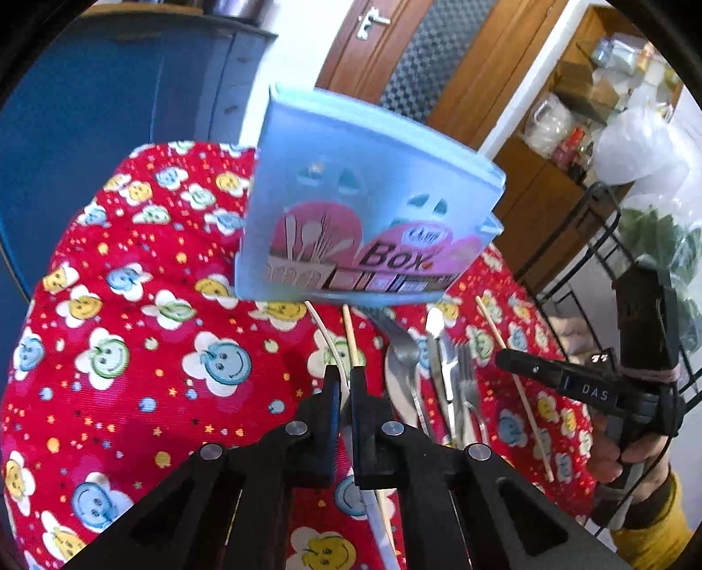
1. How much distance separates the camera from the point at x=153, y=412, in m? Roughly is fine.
0.11 meters
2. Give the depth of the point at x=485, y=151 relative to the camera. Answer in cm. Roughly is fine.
120 centimeters
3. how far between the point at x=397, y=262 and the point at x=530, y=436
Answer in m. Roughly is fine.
0.20 meters
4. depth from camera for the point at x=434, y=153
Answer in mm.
124 millimeters
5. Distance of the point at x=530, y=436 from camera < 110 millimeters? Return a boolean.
false
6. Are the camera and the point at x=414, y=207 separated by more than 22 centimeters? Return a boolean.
false
